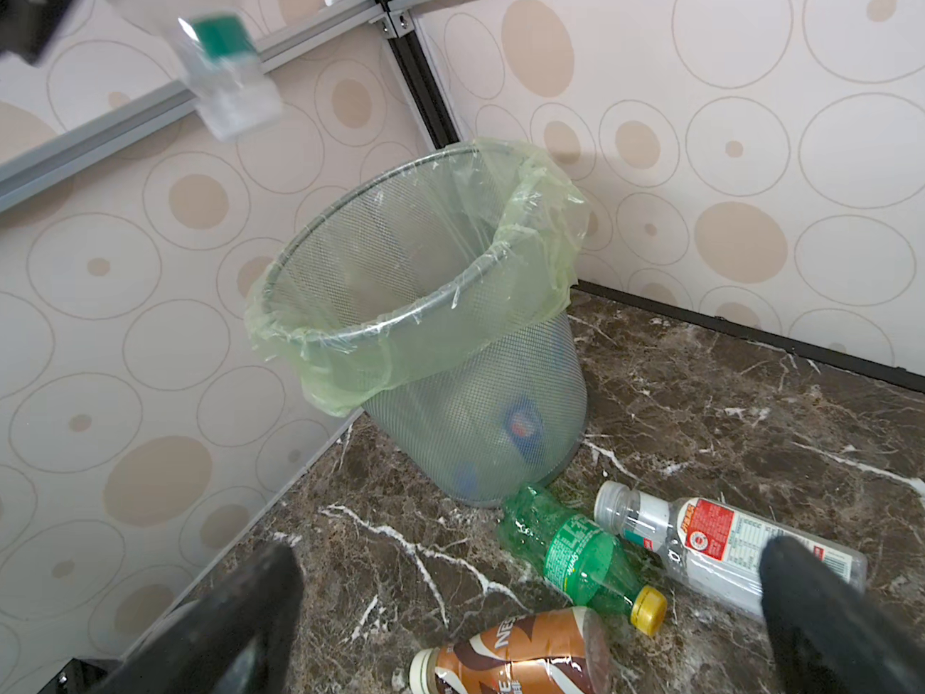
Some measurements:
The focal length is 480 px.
[INFO] the green bottle seen at (x=576, y=558) distance from viewpoint: 0.394 meters
[INFO] max dimension of the green bottle seen at (x=576, y=558): 0.158 meters
